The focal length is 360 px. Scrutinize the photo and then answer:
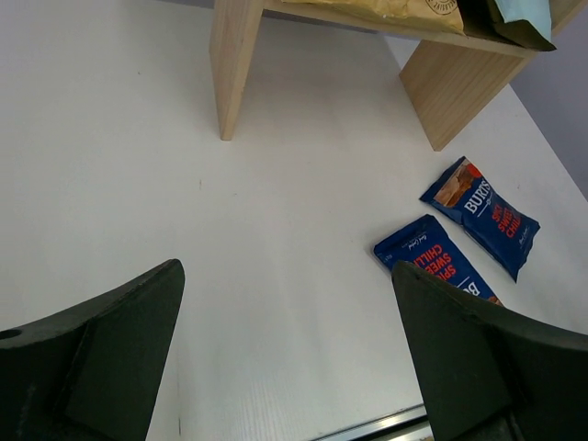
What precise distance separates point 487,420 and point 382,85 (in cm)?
70.7

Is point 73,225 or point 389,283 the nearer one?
point 73,225

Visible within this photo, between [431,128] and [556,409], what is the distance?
66.1 centimetres

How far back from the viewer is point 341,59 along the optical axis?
2.293 feet

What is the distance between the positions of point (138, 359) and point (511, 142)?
0.839m

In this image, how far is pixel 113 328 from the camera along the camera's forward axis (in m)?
0.090

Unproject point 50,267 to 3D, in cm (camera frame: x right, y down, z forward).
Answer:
(-25.2, 4.5, 36.6)

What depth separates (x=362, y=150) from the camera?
0.593 meters

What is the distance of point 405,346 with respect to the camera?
0.445 meters

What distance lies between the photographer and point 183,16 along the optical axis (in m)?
0.616

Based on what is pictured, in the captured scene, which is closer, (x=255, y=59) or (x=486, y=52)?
(x=486, y=52)

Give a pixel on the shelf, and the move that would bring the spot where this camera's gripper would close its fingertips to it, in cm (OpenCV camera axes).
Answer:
(234,64), offset (-7.0, -20.7, 27.0)

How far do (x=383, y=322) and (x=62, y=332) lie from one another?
42.2cm

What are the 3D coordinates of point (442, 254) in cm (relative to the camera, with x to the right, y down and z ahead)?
(20.7, 4.2, 50.2)

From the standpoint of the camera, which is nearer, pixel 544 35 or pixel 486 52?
pixel 544 35

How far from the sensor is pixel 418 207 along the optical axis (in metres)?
0.568

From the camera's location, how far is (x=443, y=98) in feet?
2.046

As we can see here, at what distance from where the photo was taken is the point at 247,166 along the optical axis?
19.84 inches
